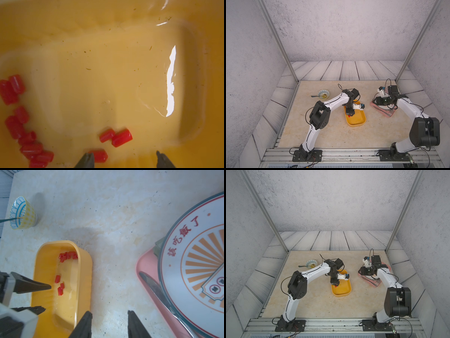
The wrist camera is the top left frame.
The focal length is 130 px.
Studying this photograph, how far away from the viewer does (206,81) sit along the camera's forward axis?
13.0 cm

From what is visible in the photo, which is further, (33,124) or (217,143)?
(33,124)

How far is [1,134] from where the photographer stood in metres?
0.140

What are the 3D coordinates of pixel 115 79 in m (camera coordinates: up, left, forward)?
(0.004, -0.004, 0.135)

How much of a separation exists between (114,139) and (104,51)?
9.5 centimetres

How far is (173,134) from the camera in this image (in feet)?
0.485

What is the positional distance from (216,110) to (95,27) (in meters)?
0.145

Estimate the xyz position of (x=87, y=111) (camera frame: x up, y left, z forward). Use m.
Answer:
(-0.029, 0.027, 0.143)

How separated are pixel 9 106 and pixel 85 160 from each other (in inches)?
4.36

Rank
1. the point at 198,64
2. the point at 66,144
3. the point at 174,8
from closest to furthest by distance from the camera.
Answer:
the point at 174,8 < the point at 198,64 < the point at 66,144

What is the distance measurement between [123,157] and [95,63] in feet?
0.365

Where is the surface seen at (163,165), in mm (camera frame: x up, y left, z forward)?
(-48, -33, 77)

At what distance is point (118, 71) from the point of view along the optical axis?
0.435ft

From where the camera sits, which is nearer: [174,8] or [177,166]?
[174,8]

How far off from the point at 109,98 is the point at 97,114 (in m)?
0.023

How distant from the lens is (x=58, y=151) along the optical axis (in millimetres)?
154

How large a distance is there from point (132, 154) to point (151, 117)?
1.97 inches

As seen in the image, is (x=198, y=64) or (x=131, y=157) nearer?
(x=198, y=64)

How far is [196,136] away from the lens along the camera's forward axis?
5.62 inches

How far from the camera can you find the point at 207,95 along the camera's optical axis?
0.131 m

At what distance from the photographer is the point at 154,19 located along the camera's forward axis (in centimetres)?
11.9

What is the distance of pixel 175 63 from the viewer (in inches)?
5.11

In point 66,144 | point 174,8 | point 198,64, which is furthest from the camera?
point 66,144
